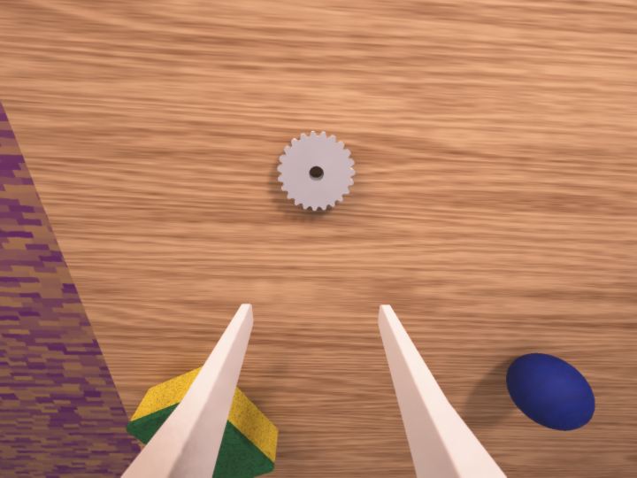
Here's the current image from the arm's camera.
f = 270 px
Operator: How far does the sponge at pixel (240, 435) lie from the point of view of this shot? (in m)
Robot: Estimated at 0.224m.
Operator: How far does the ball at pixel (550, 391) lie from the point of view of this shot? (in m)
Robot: Estimated at 0.197m.
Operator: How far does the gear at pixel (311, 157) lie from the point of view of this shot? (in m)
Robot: Estimated at 0.154m.
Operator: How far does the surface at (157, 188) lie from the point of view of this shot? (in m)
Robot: Estimated at 0.170m.
